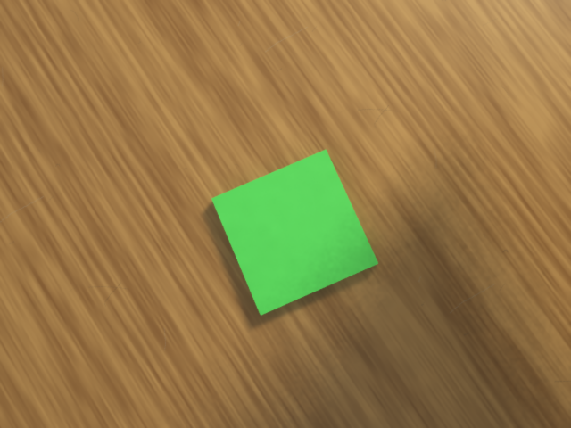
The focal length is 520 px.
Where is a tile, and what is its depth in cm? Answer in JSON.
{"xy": [293, 232], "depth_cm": 25.2}
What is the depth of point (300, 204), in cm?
25.3
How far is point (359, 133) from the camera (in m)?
0.26
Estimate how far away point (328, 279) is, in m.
0.25
